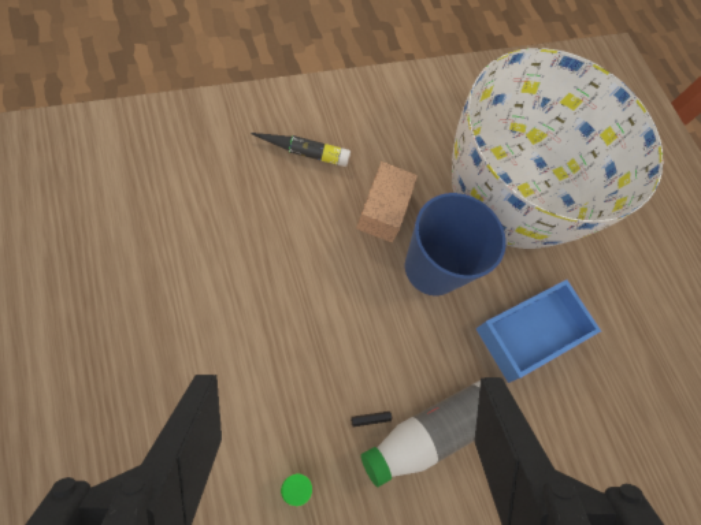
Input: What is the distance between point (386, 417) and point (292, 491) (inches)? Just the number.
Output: 4.1
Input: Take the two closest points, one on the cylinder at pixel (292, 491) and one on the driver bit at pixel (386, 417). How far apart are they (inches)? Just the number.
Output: 2.3
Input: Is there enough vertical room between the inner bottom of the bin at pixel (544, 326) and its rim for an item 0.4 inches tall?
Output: yep
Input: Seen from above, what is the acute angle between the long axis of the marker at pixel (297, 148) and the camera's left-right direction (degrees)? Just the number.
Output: 11
